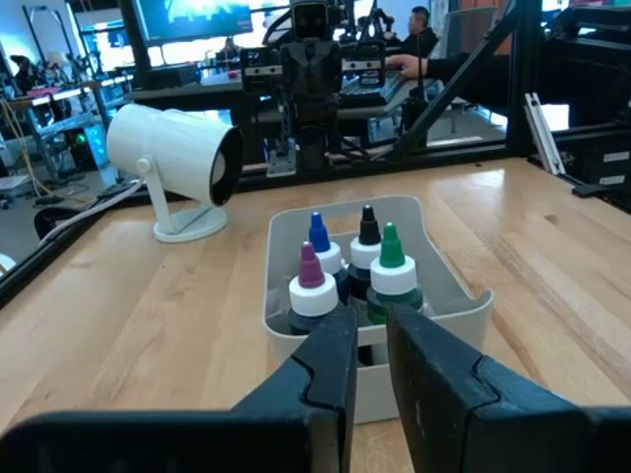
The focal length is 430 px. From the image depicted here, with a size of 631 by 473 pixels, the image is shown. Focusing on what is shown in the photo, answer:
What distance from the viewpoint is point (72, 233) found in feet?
2.16

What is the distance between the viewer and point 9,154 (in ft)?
12.97

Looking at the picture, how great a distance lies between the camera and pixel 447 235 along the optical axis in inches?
20.10

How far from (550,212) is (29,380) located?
593 mm

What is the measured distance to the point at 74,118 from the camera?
4.17 metres

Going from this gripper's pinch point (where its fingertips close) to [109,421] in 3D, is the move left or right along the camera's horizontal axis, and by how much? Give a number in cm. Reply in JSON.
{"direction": "left", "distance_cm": 3.1}

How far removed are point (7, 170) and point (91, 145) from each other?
745 millimetres

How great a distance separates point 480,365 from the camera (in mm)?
71

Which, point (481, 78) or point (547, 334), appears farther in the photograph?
point (481, 78)

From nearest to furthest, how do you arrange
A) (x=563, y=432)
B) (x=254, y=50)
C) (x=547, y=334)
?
(x=563, y=432) < (x=547, y=334) < (x=254, y=50)

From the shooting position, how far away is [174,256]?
553mm

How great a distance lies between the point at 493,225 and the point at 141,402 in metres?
0.43

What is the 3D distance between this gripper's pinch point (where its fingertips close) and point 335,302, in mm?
149

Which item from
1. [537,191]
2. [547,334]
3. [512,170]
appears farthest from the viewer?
[512,170]

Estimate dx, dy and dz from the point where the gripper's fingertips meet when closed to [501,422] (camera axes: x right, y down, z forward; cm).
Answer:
(0.9, 0.2, -5.9)

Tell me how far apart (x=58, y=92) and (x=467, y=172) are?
4.32 meters

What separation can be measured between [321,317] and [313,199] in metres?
0.45

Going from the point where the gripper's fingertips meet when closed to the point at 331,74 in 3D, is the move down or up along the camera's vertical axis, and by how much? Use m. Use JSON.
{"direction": "up", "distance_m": 0.220}

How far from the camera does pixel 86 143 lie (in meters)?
4.28

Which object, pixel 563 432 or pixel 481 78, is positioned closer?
pixel 563 432

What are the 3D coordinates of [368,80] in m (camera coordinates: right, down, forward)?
(0.070, -0.202, 0.553)

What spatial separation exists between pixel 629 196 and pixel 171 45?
123.2 centimetres

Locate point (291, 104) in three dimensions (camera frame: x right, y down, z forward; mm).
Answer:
(-38, -210, 682)

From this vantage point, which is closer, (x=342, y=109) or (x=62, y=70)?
(x=342, y=109)

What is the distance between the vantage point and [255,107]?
106.4 centimetres

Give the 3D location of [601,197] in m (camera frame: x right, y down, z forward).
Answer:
(0.382, -0.052, 0.553)

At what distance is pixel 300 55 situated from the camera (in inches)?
20.24
